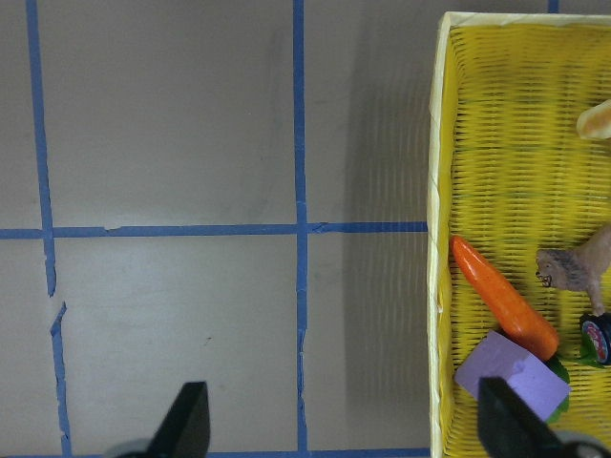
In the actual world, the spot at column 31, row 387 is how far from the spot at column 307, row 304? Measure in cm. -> 28.8 cm.
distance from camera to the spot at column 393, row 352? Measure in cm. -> 44.0 cm.
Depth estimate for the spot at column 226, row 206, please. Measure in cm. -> 41.7 cm.
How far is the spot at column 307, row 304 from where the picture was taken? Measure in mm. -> 431 mm.
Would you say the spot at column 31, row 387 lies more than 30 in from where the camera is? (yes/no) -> No.
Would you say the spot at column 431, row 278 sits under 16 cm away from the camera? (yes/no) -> No.
